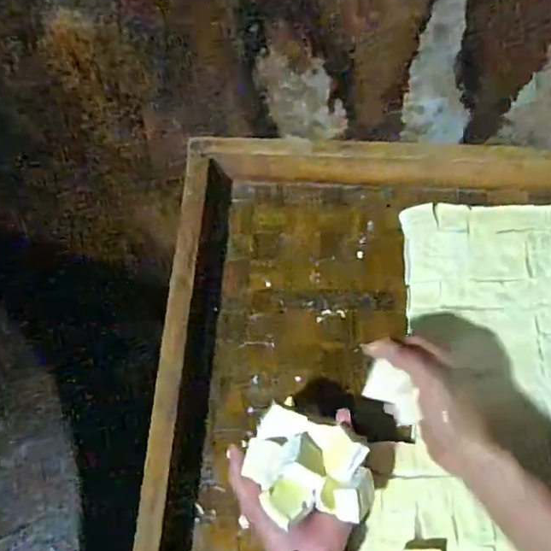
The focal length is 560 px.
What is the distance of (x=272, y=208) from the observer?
0.675 m

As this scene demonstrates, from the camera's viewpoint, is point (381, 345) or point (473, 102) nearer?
point (381, 345)

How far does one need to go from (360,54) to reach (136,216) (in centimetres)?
51.7

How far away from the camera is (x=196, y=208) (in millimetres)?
617

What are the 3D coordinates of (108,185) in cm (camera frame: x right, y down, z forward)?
(-14.8, -7.8, 53.3)

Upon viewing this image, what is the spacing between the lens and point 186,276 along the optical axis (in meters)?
0.586

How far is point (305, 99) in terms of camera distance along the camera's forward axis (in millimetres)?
962

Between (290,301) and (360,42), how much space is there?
48.1 cm

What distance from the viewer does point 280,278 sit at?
0.635 m

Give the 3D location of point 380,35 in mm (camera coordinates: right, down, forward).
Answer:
(162, -357, 880)

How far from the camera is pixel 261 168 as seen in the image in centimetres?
68.6

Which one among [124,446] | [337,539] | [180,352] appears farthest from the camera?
[180,352]

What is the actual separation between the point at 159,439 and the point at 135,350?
0.282 ft

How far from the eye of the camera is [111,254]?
0.530m

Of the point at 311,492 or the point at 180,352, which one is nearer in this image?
the point at 311,492

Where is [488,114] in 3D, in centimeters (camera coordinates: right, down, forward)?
(36.5, -27.2, 96.2)

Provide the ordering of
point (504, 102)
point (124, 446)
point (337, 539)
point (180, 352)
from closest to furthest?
point (337, 539) → point (124, 446) → point (180, 352) → point (504, 102)

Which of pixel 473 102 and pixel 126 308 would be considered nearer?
pixel 126 308

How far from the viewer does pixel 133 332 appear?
0.531m

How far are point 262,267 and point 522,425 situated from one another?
0.327 metres

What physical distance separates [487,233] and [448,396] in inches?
10.96

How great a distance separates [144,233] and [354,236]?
0.772 ft

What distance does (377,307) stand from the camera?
60.7cm
